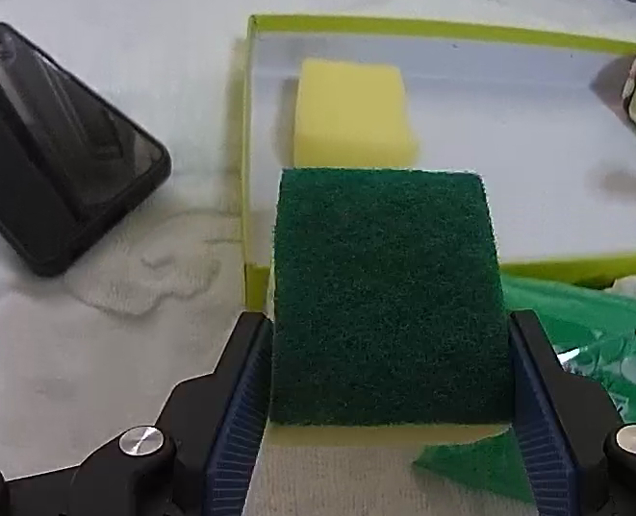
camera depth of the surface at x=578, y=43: 0.289m.
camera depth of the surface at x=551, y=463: 0.080m.
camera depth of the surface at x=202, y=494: 0.075m.
